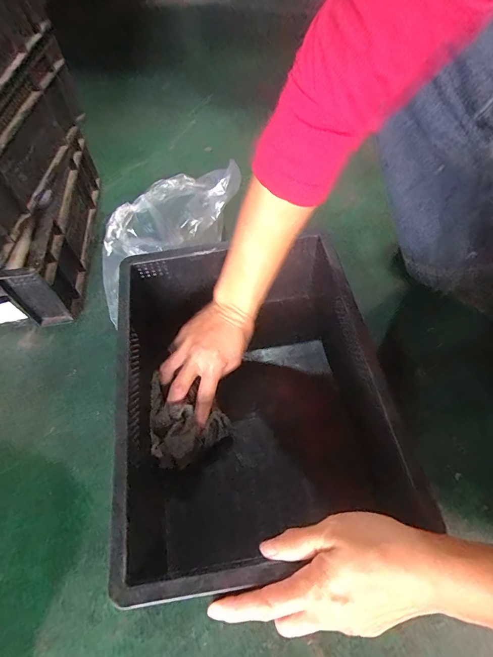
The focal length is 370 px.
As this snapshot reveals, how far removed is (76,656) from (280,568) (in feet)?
0.76

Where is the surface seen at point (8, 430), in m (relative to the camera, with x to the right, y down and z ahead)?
(-0.290, 0.125, 0.451)

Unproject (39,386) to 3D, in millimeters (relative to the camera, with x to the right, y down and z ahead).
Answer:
(-269, 75, 482)

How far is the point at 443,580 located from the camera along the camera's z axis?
0.714 feet

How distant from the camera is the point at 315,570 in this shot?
246 mm

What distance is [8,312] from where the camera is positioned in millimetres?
501

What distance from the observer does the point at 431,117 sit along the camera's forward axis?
31.5cm

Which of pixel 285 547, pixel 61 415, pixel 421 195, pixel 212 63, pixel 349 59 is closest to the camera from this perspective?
pixel 349 59

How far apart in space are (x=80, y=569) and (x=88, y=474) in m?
0.09

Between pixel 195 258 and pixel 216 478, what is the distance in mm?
250

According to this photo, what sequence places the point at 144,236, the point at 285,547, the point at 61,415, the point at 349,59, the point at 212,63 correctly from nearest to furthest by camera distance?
1. the point at 349,59
2. the point at 285,547
3. the point at 61,415
4. the point at 144,236
5. the point at 212,63

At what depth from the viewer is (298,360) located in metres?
0.48

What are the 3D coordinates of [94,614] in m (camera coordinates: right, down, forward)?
(-0.144, 0.271, 0.350)

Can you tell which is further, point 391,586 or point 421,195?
point 421,195

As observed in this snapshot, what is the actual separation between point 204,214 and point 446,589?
438 mm

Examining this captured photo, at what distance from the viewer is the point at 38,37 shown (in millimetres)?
478

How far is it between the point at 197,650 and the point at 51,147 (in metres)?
0.63

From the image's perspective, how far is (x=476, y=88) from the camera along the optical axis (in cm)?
27.6

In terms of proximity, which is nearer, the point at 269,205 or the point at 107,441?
the point at 269,205

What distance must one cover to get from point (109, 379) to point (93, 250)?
23.8 centimetres

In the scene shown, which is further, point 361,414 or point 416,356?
point 416,356

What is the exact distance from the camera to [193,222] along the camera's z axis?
1.620 ft

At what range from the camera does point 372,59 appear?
8.56 inches
